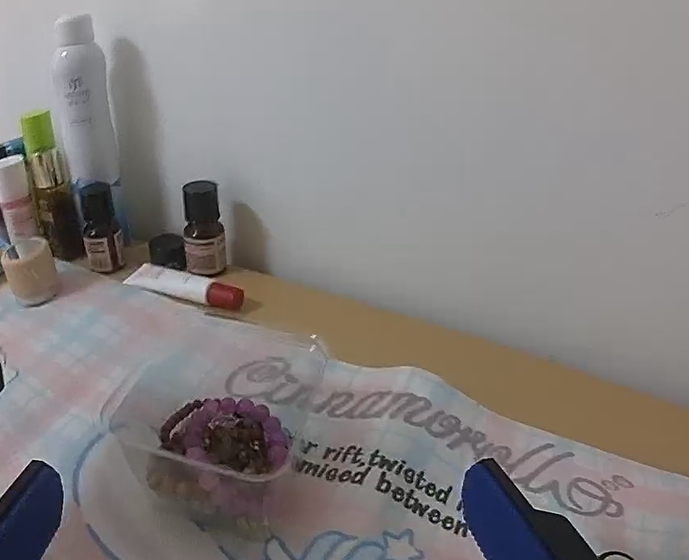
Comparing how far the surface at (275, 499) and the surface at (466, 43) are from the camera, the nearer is the surface at (275, 499).
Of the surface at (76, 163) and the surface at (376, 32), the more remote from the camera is the surface at (76, 163).
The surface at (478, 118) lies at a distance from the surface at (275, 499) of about 28.2 cm.
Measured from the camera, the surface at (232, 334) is 36.4 cm away.
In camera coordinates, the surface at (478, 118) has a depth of 33.3 cm.
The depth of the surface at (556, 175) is 32.8 cm.
